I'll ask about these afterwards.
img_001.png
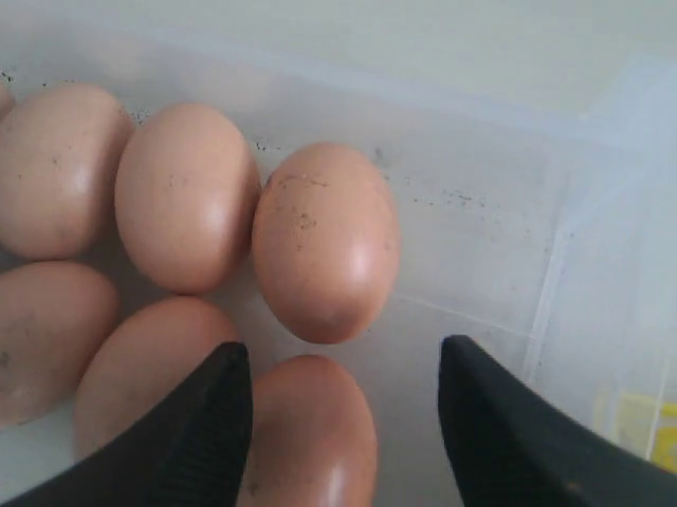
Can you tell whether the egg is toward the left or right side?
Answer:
left
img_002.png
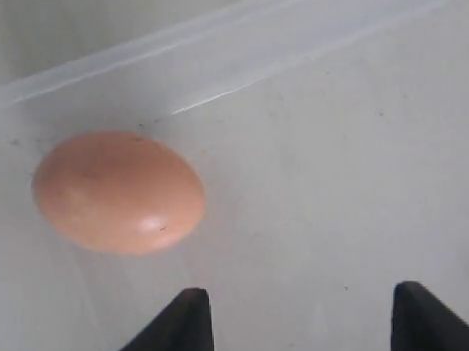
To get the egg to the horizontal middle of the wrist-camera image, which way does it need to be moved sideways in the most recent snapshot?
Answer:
right
